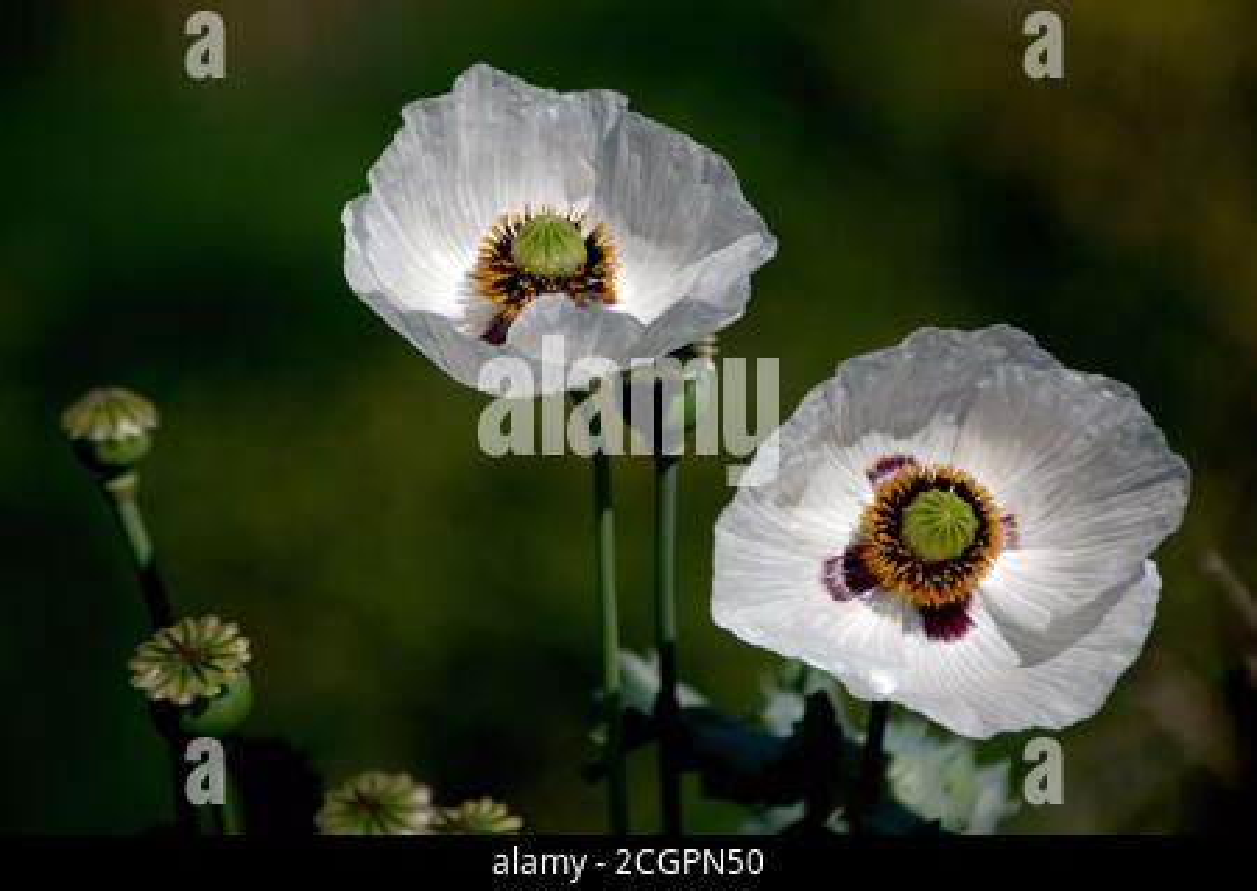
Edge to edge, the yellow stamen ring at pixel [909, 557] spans 3.0 cm.
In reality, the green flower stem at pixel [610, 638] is 0.3 cm wide.
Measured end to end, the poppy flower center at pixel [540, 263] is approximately 3.1 cm.
